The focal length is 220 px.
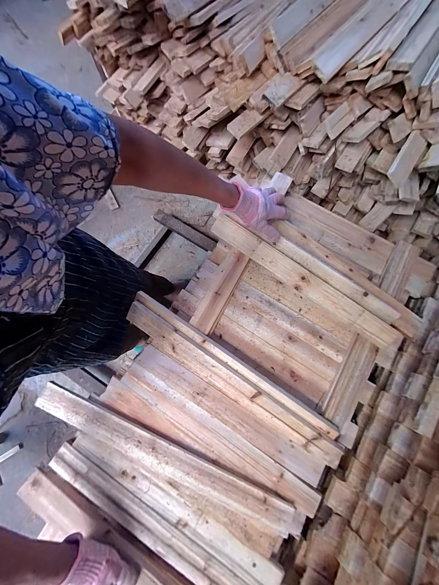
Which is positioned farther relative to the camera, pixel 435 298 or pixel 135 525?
pixel 435 298

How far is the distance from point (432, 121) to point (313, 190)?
0.985 feet

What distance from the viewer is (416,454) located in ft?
1.244

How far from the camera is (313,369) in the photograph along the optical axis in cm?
53.8

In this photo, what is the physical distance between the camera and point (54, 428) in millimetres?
1133

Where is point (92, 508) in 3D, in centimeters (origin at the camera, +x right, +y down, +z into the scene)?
(-26.4, 44.8, 46.6)

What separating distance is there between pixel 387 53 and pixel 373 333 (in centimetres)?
63.0

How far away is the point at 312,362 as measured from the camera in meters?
0.542

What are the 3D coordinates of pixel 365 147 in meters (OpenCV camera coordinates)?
(0.428, -0.424, 0.659)

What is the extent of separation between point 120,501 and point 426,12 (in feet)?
4.282

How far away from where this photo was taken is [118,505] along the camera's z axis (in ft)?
1.517

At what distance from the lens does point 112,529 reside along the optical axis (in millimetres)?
459

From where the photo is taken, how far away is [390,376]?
0.512m

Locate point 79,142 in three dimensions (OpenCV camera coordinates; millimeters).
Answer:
(-132, -141, 212)

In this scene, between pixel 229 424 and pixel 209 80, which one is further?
pixel 209 80

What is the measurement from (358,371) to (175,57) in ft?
3.304

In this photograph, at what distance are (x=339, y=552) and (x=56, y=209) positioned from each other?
0.699 metres

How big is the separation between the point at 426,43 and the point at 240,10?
1.622 ft

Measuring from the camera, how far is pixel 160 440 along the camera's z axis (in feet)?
1.580

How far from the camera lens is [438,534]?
29.4 centimetres

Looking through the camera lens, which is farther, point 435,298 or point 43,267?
point 435,298

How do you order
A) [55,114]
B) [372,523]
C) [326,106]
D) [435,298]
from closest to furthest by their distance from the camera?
1. [55,114]
2. [372,523]
3. [435,298]
4. [326,106]

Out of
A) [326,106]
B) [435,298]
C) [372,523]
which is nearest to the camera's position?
[372,523]
